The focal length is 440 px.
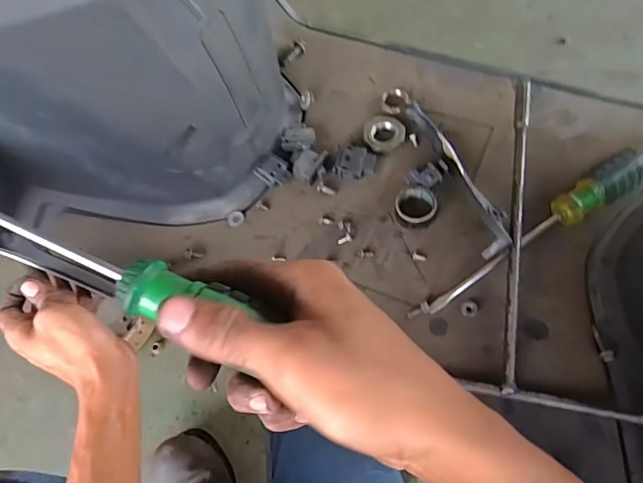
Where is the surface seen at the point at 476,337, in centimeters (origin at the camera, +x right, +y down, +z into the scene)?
(13.4, 8.3, 38.0)

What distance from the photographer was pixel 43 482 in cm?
40.2

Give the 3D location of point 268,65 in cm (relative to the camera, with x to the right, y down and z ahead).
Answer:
(-5.4, -18.0, 45.1)

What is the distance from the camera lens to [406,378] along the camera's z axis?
0.18 metres

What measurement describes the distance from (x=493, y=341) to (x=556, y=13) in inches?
45.46

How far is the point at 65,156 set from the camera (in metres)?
0.35

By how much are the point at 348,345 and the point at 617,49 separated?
129.6 cm

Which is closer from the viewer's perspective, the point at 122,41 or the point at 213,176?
the point at 122,41

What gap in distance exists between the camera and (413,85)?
0.51 m

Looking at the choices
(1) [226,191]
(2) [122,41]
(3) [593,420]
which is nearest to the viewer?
(2) [122,41]

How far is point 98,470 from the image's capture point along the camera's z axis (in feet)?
1.06

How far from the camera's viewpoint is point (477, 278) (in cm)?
39.6

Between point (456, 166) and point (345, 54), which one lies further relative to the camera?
point (345, 54)

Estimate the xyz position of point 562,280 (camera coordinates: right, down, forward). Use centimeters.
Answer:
(21.8, 3.5, 39.9)

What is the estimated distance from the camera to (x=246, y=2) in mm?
389

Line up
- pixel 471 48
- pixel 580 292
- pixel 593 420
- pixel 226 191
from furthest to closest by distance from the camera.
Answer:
pixel 471 48
pixel 226 191
pixel 580 292
pixel 593 420

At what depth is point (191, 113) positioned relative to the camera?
369mm

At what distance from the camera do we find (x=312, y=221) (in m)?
0.45

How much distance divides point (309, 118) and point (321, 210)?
12.9 centimetres

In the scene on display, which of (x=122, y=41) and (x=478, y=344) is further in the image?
(x=478, y=344)

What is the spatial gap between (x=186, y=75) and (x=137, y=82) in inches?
1.77

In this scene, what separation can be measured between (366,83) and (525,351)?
13.58 inches

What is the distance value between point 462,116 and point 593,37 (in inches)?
35.58
